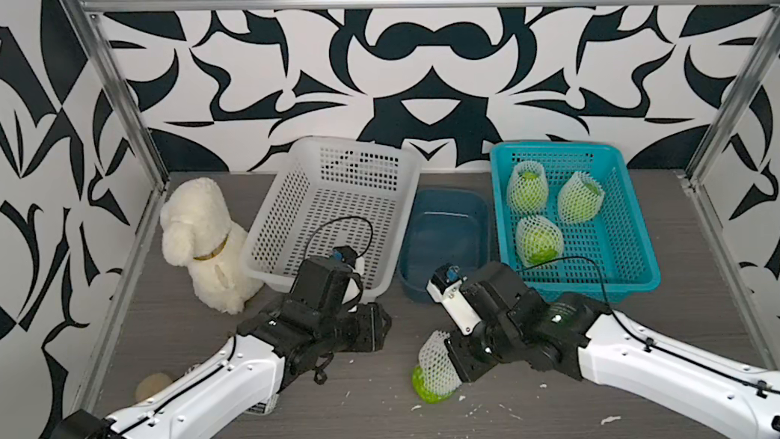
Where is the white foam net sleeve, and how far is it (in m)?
(528, 188), 1.103 m
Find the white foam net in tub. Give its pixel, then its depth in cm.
(580, 199), 109.7 cm
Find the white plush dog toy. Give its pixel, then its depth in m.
(197, 233), 0.888 m
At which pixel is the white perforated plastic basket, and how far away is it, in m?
(354, 197), 1.174 m
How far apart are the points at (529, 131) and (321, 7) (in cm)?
49.5
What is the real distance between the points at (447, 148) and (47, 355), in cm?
82.4
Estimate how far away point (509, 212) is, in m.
1.157
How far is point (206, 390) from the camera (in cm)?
51.9
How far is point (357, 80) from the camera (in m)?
1.101
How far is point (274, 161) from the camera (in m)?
1.248
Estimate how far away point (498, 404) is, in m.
0.910
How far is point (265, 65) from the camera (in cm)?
107.0
